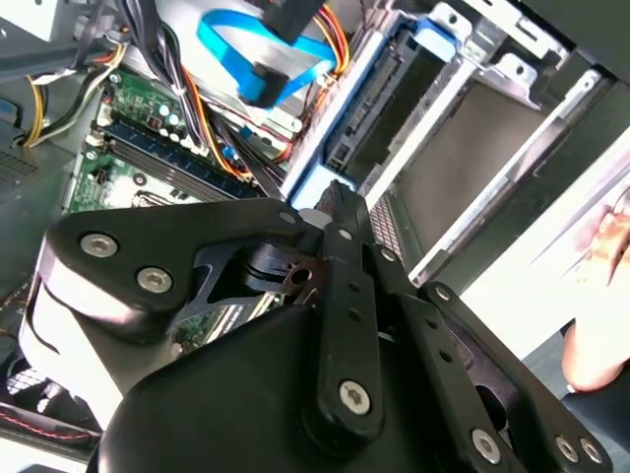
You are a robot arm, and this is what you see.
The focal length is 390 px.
I need to know which is nearer the camera, pixel [542, 305] or pixel [237, 317].

pixel [237, 317]

Can you tell me whether pixel [479, 39] or pixel [303, 122] is closer to the camera?

pixel [479, 39]

Is the camera closer to pixel [301, 92] than to pixel [134, 222]? Reply YES or NO.

NO

How much distance separates the camera from pixel [72, 146] (inches)?

13.4 inches

